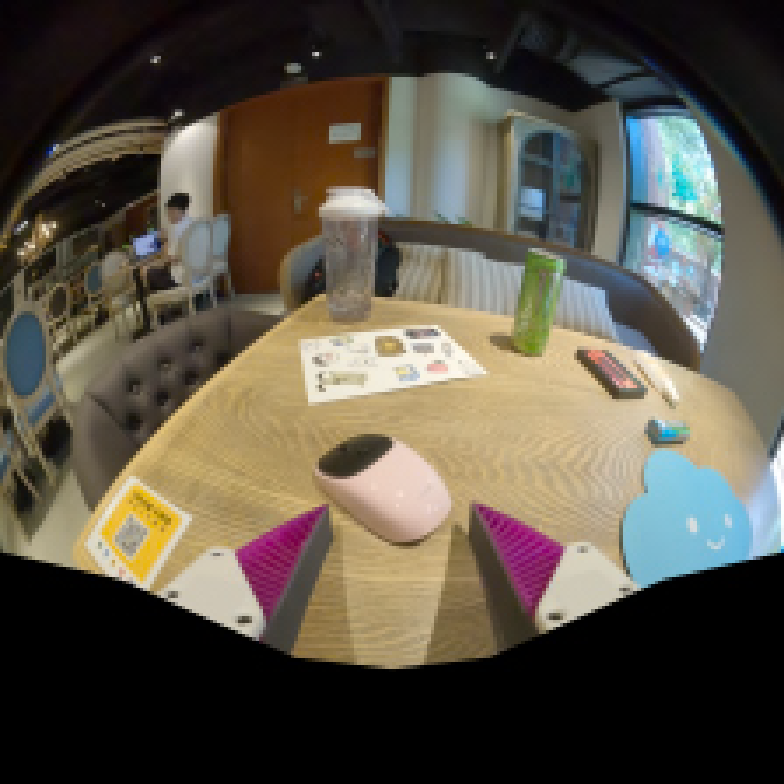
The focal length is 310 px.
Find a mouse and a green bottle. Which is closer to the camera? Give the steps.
Mouse: at (383, 484), depth: about 19.7 cm
Green bottle: at (544, 281), depth: about 36.0 cm
Compare the depths: 19.7 < 36.0
Closer to the camera: mouse
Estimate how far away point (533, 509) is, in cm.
21.2
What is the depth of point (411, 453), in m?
0.220
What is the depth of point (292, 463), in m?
0.247
